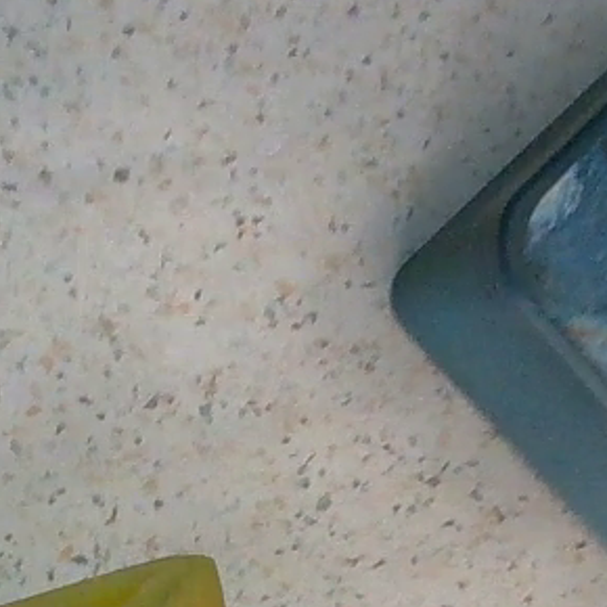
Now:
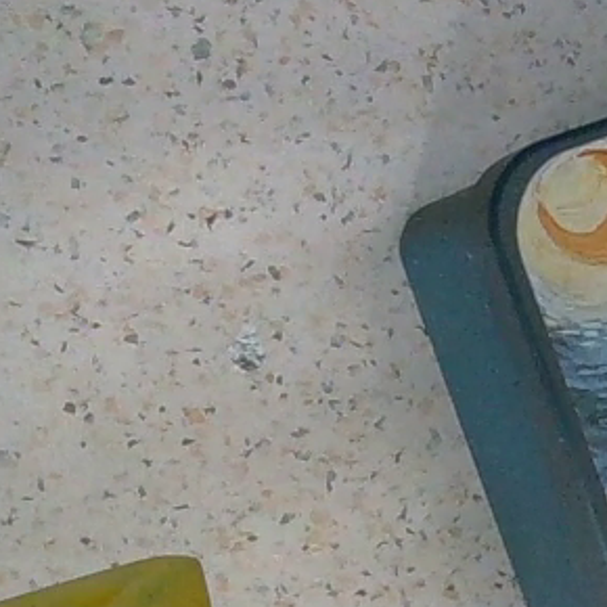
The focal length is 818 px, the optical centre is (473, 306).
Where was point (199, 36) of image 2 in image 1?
out of view
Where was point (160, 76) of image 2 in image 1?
out of view
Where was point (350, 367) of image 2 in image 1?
out of view
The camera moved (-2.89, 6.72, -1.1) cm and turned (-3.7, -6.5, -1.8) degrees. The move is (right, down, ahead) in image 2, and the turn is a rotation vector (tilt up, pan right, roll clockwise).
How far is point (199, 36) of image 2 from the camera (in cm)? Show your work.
Match in image 1: out of view, so can't triangulate
Depth: about 18.9 cm
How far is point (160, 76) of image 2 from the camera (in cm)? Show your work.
Match in image 1: out of view, so can't triangulate
Depth: about 18.6 cm
